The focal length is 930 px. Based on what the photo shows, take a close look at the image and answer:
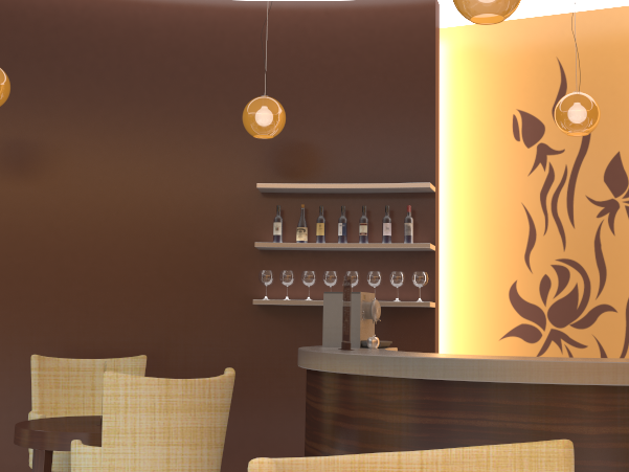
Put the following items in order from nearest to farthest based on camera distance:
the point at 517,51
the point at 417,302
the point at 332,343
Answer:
the point at 332,343, the point at 417,302, the point at 517,51

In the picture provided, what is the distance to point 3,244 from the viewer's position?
699 cm

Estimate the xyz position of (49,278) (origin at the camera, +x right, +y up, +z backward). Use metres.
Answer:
(-1.97, -0.31, -7.04)

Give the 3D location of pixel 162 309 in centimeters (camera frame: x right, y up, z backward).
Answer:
(-115, -55, -714)

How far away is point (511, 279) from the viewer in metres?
7.48

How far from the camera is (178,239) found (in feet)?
23.6

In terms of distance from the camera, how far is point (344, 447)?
472 cm

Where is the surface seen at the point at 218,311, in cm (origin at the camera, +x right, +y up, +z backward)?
(-73, -57, -716)

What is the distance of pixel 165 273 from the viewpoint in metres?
7.17

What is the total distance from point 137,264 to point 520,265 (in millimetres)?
3020

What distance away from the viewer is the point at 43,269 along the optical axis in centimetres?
704

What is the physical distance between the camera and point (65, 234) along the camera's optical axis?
709 centimetres

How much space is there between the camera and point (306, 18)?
7343 mm

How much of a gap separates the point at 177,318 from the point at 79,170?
4.47ft

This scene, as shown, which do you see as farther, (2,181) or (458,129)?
(458,129)

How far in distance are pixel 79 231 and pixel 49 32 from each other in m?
1.57

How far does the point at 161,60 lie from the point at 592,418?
459cm

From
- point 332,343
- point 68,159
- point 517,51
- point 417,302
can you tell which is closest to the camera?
point 332,343

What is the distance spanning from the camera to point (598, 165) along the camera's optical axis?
7245 mm

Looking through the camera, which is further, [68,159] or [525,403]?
[68,159]

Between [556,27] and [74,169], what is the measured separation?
4.02m

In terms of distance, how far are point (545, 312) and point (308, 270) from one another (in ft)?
6.28

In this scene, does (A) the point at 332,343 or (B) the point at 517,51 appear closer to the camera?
(A) the point at 332,343
